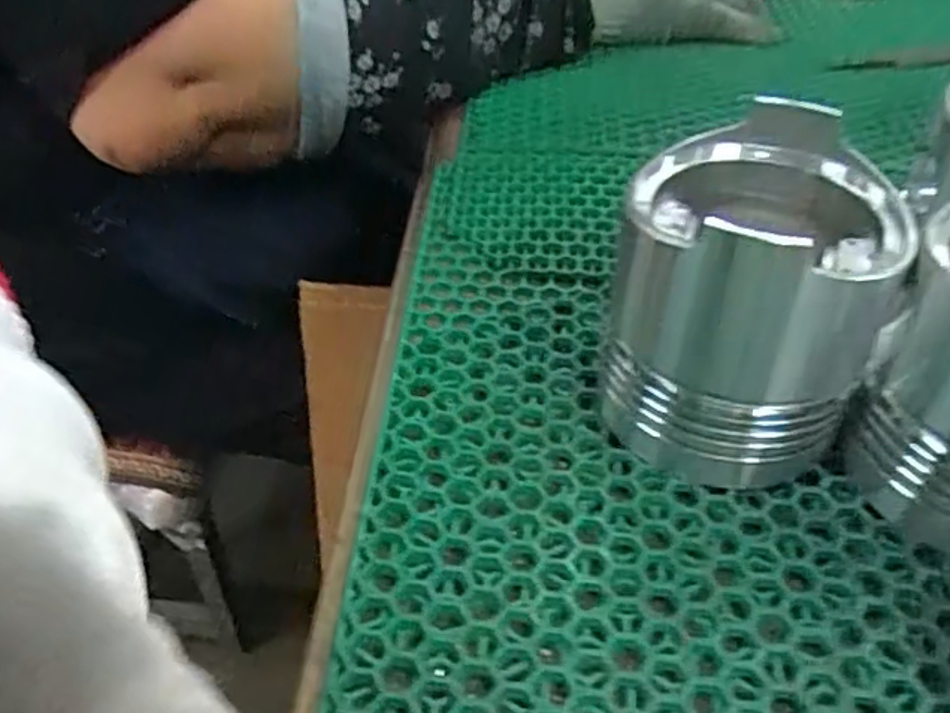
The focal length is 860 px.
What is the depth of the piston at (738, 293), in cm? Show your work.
Opposite edges: (758, 96), (758, 489)
Physical size: about 13.0 cm
Size in pixels = 489 - 96 = 393 px
Depth = focal length * physical size / size in pixels = 860 * 13.0 / 393 = 28.4 cm
